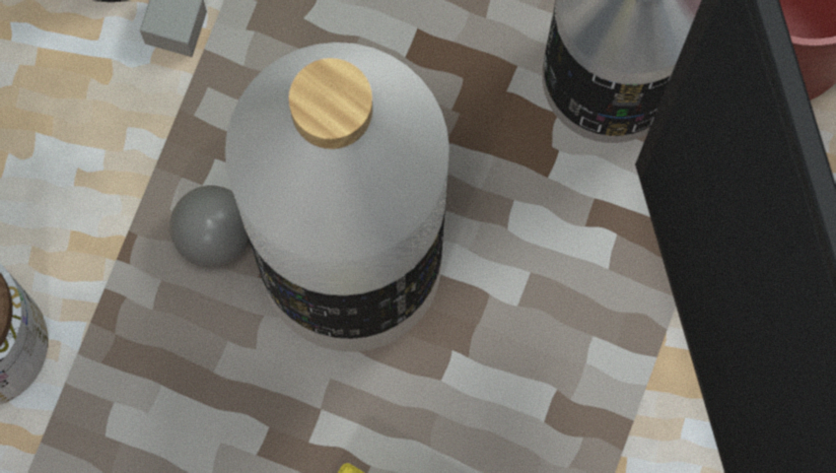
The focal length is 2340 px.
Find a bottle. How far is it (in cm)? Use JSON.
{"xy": [342, 192], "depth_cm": 88.1}
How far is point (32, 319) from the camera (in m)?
1.087
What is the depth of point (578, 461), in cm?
112.9
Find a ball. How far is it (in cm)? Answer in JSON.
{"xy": [208, 227], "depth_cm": 111.2}
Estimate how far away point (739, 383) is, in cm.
90.7
